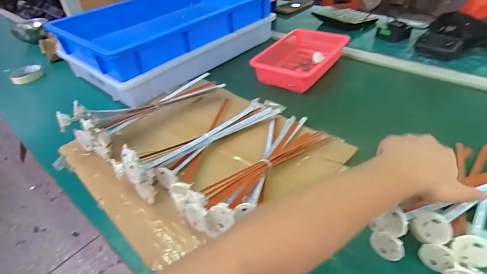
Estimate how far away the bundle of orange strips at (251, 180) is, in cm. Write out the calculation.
Opposite edges: (184, 218), (329, 135)
Actual size: about 27.3 cm
Size in pixels = sqrt((329 - 184)^2 + (218 - 135)^2) = 167 px
Focal length: about 300 px
Distance = focal length * actual size / size in pixels = 300 * 27.3 / 167 = 49.0 cm
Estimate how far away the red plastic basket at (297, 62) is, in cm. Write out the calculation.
Opposite edges: (266, 84), (339, 33)
Actual size: about 23.5 cm
Size in pixels = sqrt((339 - 266)^2 + (84 - 33)^2) = 89 px
Distance = focal length * actual size / size in pixels = 300 * 23.5 / 89 = 79.2 cm
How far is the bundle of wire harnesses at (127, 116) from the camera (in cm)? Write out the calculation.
Opposite edges: (57, 121), (224, 86)
Actual size: about 35.4 cm
Size in pixels = sqrt((224 - 57)^2 + (121 - 86)^2) = 171 px
Distance = focal length * actual size / size in pixels = 300 * 35.4 / 171 = 62.1 cm
